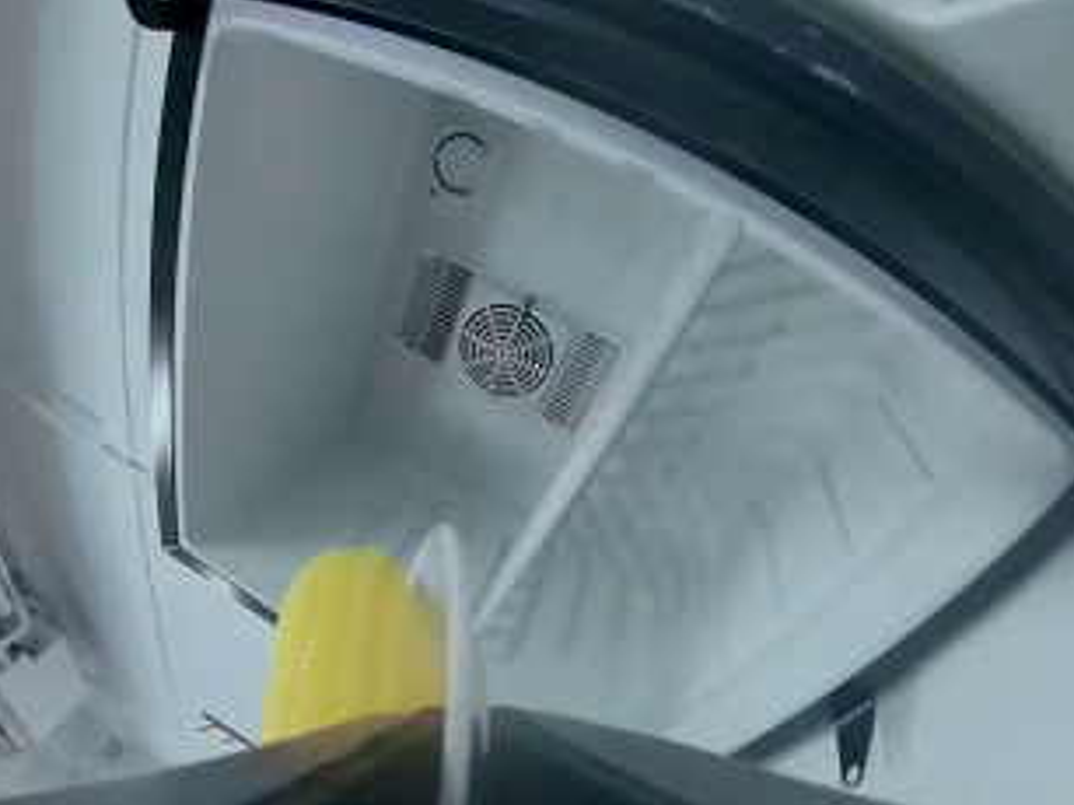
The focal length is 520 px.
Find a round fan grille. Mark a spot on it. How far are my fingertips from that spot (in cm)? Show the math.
Where the fingertips would meet: pixel (435, 696), depth ≈ 10.7 cm
Round fan grille: pixel (505, 348), depth ≈ 42.7 cm
Ahead = object depth - fingertip depth = 42.7 - 10.7 = 32.0 cm
Right of the fingertips ≈ 3.8 cm
Down from the fingertips ≈ -13.6 cm
Total distance = sqrt(ahead^2 + right^2 + down^2) = sqrt(32.0^2 + 3.8^2 + (-13.6)^2) = 35.0 cm
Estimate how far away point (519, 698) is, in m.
0.388
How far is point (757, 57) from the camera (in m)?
0.103
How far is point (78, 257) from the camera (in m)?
1.195
